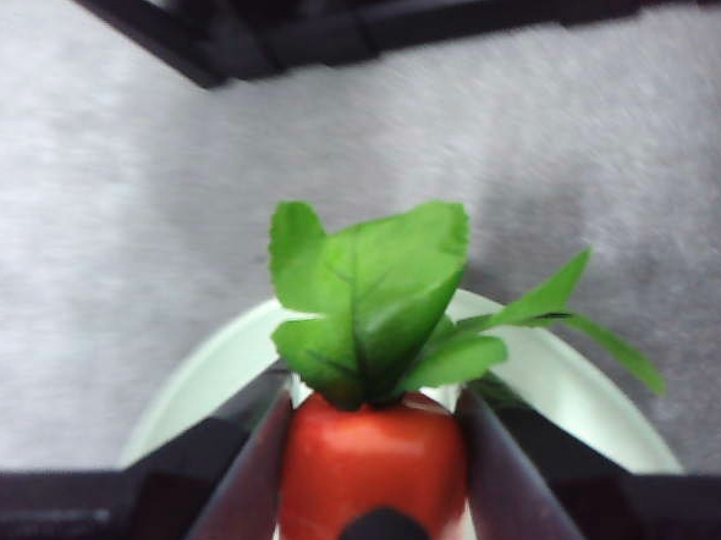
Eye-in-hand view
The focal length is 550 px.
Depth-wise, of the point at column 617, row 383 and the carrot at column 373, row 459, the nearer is the carrot at column 373, row 459.
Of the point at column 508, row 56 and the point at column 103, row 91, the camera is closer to the point at column 508, row 56.
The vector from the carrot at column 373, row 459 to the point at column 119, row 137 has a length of 0.274 meters.
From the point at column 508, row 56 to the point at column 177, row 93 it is 0.172 meters.
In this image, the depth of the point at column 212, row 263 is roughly 0.246 meters.
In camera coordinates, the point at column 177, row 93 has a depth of 0.286 meters.
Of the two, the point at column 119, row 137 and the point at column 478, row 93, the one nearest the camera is the point at column 478, row 93.
